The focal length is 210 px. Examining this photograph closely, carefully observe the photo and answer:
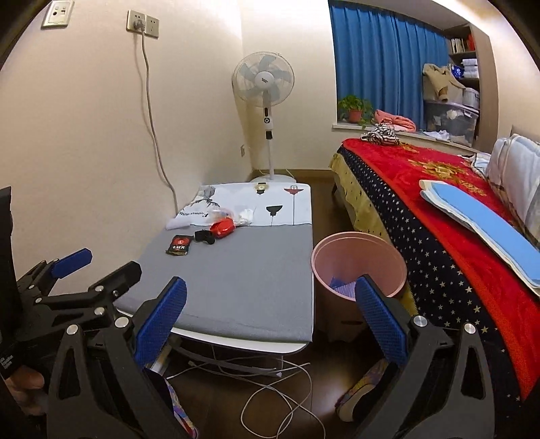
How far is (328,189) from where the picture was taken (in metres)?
1.667

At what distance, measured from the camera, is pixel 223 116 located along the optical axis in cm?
111.8

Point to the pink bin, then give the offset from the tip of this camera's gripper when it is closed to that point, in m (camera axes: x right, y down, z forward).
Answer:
(358, 266), offset (0.272, 0.102, 0.460)

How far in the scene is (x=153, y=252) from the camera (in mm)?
532

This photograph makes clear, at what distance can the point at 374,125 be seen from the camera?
5.186ft

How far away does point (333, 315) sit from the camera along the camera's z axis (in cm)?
45.4

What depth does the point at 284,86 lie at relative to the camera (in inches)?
49.22

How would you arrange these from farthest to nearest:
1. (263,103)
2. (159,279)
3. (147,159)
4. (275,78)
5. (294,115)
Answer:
(294,115) > (263,103) > (275,78) > (147,159) > (159,279)

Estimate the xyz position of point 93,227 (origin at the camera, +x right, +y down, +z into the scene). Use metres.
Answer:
(-0.401, 0.014, 0.345)

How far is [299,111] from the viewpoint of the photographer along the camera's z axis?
1574mm

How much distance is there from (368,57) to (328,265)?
8.098 ft

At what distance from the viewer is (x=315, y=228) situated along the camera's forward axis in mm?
1239

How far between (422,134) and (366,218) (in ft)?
5.262

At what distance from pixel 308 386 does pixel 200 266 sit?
1.501ft

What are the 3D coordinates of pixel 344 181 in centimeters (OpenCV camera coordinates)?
(41.6, -22.3, 109.3)

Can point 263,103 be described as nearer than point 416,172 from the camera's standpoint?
No

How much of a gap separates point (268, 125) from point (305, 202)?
1013mm

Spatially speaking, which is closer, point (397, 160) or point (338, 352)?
point (338, 352)
